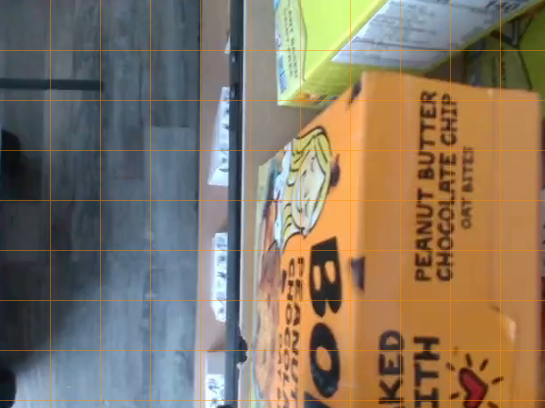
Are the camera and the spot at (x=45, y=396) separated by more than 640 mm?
yes
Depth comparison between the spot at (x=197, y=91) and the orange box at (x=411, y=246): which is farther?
the spot at (x=197, y=91)
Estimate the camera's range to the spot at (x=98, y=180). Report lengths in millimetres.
around 983 mm
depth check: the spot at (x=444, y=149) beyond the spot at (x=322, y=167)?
no
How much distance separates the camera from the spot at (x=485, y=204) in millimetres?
around 132 mm
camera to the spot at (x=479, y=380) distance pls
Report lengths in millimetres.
around 127 mm
